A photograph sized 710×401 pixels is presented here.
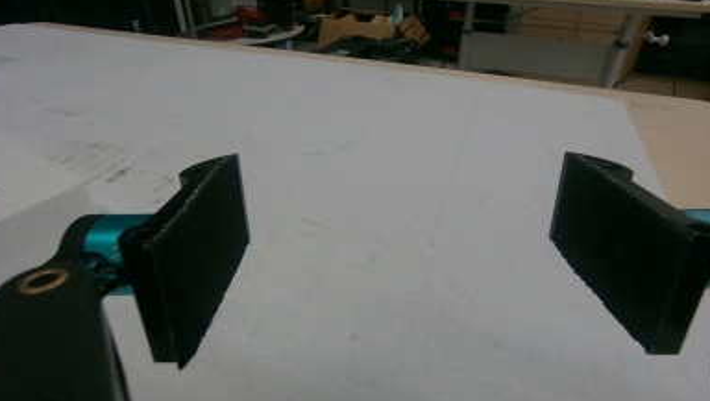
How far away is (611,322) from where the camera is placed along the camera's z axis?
155mm

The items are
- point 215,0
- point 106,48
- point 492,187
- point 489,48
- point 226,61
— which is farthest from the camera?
point 215,0

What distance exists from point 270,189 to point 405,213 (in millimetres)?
79

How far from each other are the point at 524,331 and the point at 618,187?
88 mm

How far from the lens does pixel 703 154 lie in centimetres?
29.8

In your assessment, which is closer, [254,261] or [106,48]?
[254,261]

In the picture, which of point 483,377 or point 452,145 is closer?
point 483,377

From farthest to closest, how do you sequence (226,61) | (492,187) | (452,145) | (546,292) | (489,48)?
(489,48), (226,61), (452,145), (492,187), (546,292)

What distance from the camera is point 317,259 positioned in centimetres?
18.6

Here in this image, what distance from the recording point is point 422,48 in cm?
276.2

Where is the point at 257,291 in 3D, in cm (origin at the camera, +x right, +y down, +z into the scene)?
(-4.1, 3.8, 17.0)

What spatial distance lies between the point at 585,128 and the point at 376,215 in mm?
200

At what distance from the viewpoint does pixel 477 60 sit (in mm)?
1732

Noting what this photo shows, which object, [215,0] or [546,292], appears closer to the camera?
[546,292]

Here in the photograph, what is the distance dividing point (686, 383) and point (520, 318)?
56 millimetres

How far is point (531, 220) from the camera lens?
0.209m

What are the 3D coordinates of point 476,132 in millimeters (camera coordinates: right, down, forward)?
(91, -51, 297)

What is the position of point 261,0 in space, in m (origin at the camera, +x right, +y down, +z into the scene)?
(-0.630, -1.354, 2.727)

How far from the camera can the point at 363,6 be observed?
3.167 m

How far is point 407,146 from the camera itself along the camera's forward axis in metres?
0.278

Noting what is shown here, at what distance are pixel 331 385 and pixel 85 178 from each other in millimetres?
202

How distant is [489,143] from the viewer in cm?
28.2

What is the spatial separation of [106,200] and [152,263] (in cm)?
18.8
